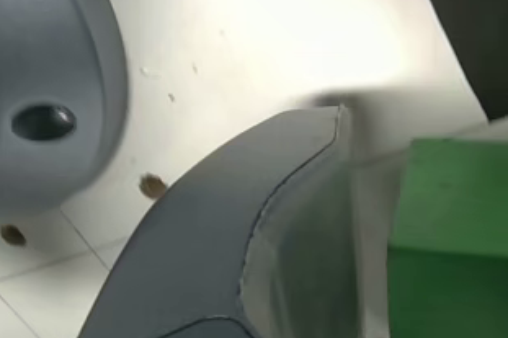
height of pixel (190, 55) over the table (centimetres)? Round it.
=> 0 centimeters.
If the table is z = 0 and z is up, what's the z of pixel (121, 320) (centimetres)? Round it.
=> 8 centimeters.
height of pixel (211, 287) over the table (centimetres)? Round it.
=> 8 centimeters.
